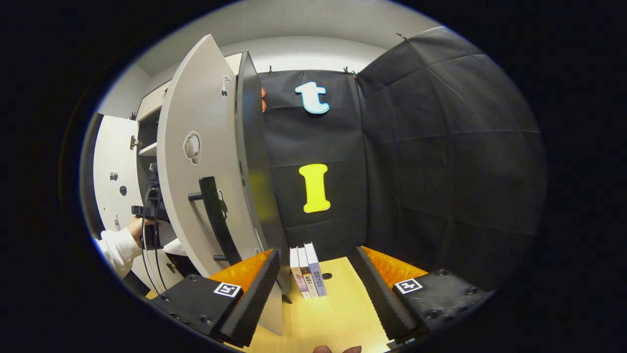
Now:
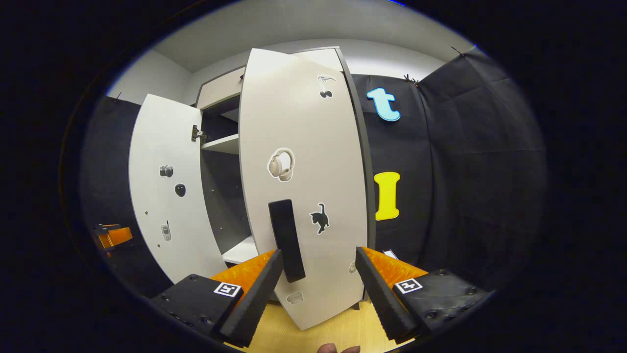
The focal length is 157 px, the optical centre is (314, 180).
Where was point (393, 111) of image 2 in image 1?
[322, 103]
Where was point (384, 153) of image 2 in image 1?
[310, 145]
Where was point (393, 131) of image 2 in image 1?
[321, 123]
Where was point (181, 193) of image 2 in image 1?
[124, 193]
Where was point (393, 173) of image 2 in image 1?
[319, 165]
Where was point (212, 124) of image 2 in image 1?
[147, 131]
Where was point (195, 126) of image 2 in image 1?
[133, 137]
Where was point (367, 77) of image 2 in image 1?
[300, 72]
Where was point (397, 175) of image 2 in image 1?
[324, 167]
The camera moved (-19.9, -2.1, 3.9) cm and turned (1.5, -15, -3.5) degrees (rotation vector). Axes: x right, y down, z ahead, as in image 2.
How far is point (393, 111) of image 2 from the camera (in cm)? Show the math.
Match in image 1: (322, 103)
Lens distortion: too large to triangulate
Depth ≈ 86.0 cm
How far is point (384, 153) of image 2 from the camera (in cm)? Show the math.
Match in image 1: (310, 145)
Lens distortion: too large to triangulate
Depth ≈ 87.8 cm
